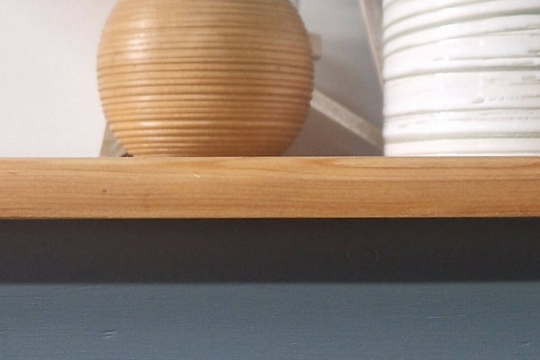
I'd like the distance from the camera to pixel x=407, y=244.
Maybe 35.6 cm.
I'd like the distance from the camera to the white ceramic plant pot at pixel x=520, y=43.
Maybe 44.3 cm.
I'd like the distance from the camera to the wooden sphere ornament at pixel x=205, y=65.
Maybe 49.3 cm.
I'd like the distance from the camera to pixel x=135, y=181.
Maybe 33.7 cm.
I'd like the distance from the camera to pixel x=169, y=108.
Maybe 50.0 cm.
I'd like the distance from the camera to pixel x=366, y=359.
Maybe 36.1 cm.
